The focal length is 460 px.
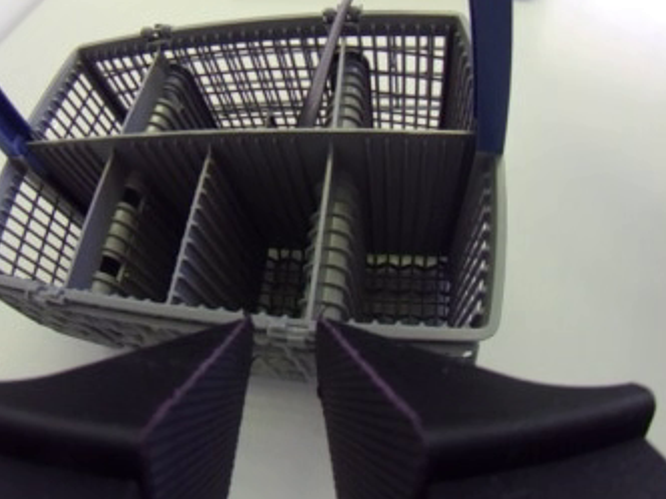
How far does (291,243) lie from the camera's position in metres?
0.245

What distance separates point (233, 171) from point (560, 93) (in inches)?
10.30

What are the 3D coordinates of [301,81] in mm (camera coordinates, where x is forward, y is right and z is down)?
(226, -15, -88)

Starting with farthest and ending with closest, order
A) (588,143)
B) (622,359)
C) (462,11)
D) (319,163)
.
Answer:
(462,11)
(588,143)
(622,359)
(319,163)

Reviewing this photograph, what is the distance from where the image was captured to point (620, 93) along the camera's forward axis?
11.79 inches

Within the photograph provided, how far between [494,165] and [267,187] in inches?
3.89

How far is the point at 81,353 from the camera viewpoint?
263 millimetres

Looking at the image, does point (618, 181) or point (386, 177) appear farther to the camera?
point (618, 181)

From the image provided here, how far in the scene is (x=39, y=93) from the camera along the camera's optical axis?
391mm

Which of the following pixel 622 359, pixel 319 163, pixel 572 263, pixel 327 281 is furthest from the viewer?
pixel 572 263

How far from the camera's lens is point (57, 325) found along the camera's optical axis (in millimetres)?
194

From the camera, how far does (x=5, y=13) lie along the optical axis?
0.462 m

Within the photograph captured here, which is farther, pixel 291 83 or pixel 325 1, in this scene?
pixel 325 1

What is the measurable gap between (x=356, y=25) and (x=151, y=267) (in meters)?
0.152

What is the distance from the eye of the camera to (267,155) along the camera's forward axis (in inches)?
7.16

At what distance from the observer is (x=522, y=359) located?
0.233 m

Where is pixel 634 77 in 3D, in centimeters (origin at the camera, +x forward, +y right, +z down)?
(30.4, 26.2, -13.6)

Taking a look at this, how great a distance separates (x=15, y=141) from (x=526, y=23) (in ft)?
1.306

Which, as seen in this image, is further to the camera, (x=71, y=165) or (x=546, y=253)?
(x=546, y=253)

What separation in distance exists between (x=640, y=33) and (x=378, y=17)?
0.323m

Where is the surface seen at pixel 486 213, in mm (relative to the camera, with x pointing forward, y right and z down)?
(153, 54, -12)

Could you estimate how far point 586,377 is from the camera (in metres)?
0.223

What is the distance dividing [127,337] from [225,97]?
0.456 feet
